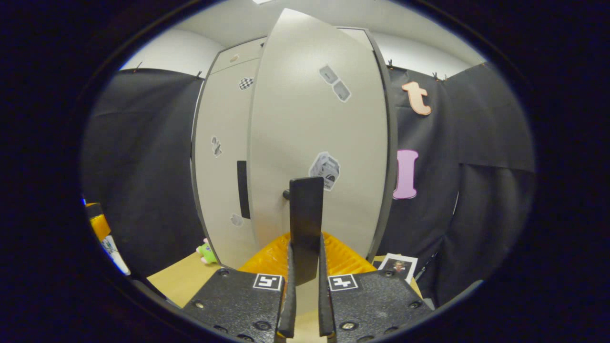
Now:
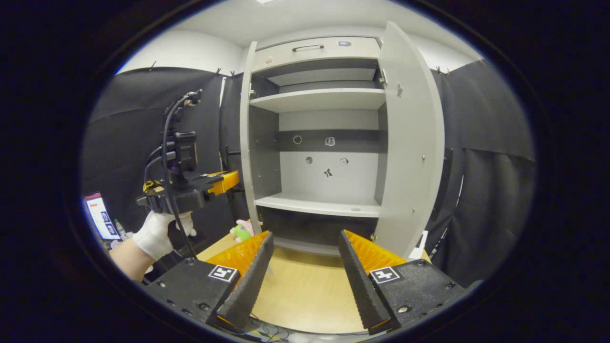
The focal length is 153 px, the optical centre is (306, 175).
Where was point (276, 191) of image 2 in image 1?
hidden
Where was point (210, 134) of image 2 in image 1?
[183, 142]
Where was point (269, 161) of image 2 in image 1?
hidden
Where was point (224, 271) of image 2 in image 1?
on the gripper
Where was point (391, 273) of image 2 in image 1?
on the gripper
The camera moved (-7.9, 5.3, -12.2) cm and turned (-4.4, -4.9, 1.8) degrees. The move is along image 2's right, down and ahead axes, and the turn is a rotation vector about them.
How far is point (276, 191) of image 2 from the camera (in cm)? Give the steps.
In image 1: hidden, so can't triangulate
Depth ≈ 82.4 cm
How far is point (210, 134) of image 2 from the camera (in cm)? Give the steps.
In image 1: (183, 142)
Lens distortion: too large to triangulate
Depth ≈ 97.4 cm
